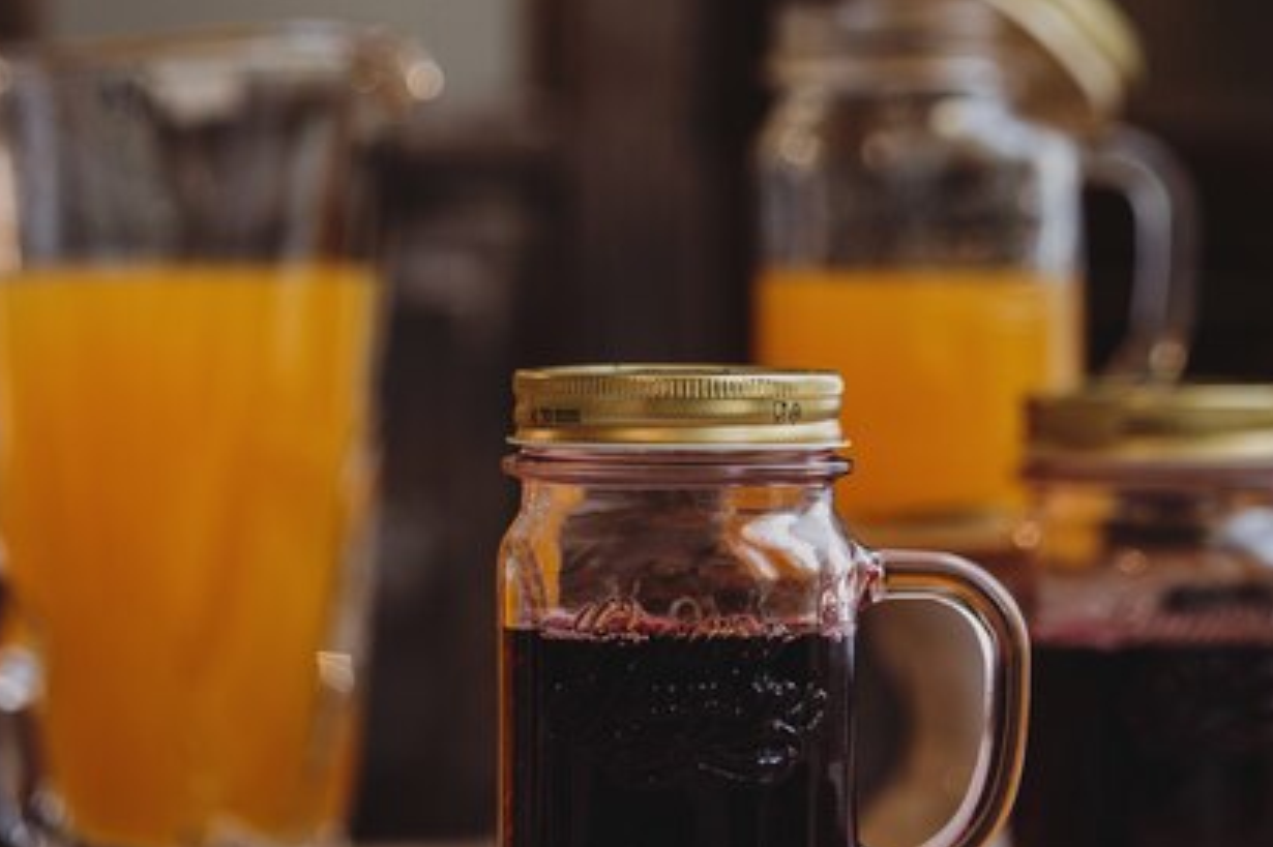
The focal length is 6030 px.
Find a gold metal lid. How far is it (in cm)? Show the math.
Pixel: (675, 404)
Edges: (513, 404), (839, 407)
Span in pixels = sqrt((839 - 513)**2 + (407 - 404)**2) = 326 px
Physical span ~ 6.7 cm
Distance from the camera = focal length * physical span / span in pixels = 6030 * 6.7 / 326 = 123.9 cm
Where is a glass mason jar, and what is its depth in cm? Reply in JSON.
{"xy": [706, 696], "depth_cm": 123.2}
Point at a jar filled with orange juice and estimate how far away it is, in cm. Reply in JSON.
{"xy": [936, 249], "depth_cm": 156.5}
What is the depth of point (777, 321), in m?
1.575
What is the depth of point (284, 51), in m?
1.570
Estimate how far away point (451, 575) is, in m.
2.045
